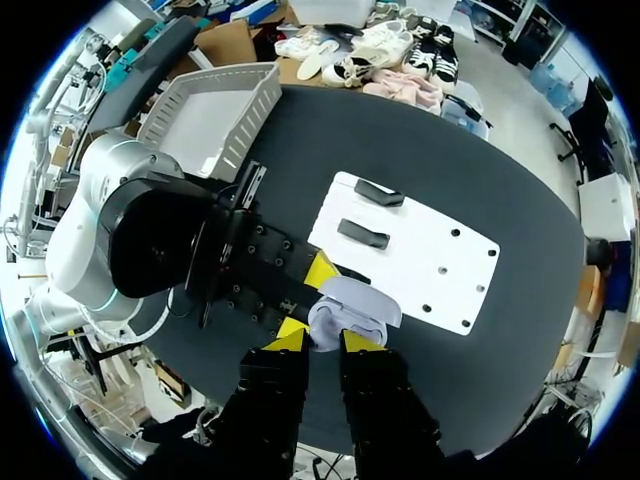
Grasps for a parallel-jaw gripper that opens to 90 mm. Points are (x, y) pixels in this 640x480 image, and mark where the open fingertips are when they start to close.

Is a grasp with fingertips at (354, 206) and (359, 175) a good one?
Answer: Yes

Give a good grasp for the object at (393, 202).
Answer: [[372, 210], [382, 185]]

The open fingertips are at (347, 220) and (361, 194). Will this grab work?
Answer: No

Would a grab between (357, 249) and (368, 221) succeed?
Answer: Yes

